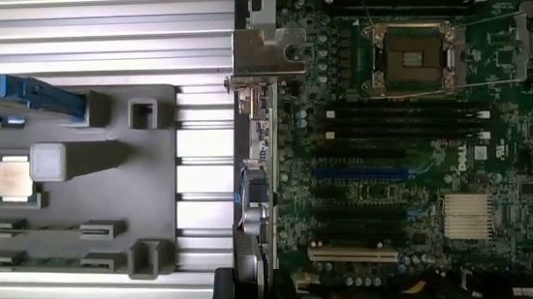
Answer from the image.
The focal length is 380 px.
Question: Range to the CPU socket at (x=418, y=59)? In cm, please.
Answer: Its depth is about 37.9cm.

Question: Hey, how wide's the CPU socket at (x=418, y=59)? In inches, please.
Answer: Somewhere near 3.3in.

